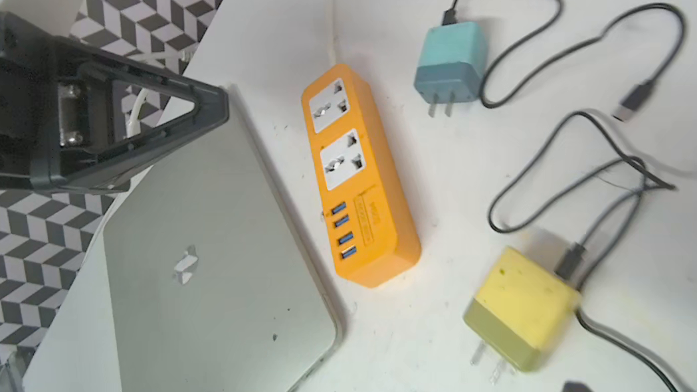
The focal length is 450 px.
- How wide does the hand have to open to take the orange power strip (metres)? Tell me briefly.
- 0.054 m wide.
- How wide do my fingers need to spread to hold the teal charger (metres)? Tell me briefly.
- About 0.044 m, judging by the image.
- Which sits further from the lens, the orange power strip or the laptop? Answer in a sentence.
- The laptop is deeper.
